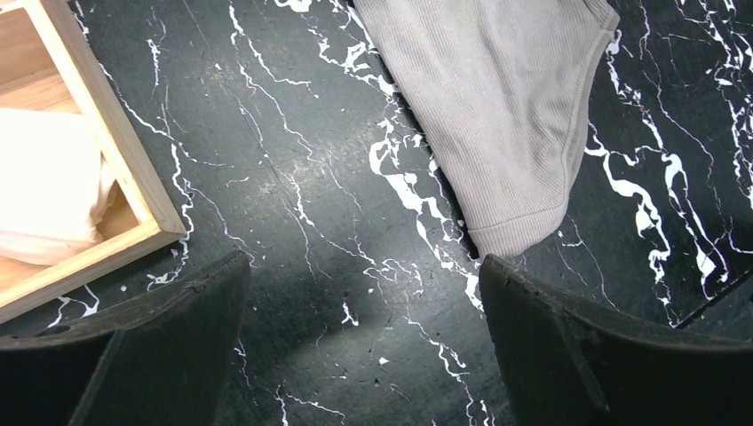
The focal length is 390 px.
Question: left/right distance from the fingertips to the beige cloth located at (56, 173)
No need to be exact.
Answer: left 136 mm

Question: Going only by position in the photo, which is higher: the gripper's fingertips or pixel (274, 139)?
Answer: pixel (274, 139)

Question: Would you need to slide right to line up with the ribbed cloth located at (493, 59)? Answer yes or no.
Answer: yes

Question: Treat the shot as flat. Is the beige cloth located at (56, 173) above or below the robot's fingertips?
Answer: above

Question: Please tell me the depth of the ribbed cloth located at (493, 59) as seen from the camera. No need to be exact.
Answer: 260 mm

